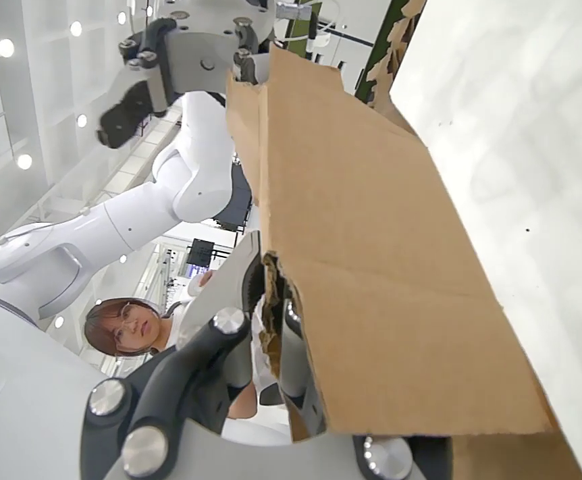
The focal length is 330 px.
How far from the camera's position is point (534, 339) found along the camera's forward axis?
244 millimetres

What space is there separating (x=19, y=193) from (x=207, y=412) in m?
5.62

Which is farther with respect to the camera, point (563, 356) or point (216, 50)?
point (563, 356)

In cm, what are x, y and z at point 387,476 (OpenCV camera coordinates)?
(1.6, 4.1, 5.5)

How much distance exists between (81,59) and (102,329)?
5.45 meters

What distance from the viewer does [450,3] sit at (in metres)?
0.42

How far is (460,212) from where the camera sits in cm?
34.9

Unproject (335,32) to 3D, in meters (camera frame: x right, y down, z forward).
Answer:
(0.210, -0.992, 1.496)

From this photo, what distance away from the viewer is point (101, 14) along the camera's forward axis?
4.69 meters

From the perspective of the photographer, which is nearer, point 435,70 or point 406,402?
point 406,402

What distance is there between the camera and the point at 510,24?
0.31 meters

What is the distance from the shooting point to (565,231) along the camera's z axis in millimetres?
234

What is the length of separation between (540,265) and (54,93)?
18.933 feet

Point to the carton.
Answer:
[366,264]

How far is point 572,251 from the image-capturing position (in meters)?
0.23

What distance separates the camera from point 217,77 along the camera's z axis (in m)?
0.19

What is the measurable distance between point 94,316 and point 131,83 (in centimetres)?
96.2

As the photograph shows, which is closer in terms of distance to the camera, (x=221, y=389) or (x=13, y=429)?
(x=221, y=389)
